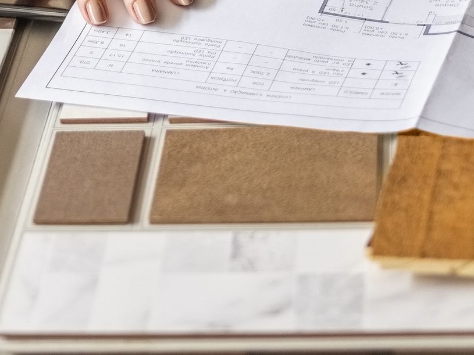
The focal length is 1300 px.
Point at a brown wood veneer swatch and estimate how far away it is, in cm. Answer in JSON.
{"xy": [264, 176], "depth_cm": 66.5}
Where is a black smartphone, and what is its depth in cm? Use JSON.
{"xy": [4, 5], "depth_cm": 81.1}
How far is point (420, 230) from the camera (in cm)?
62.1
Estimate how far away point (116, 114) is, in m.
0.712
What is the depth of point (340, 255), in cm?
62.4
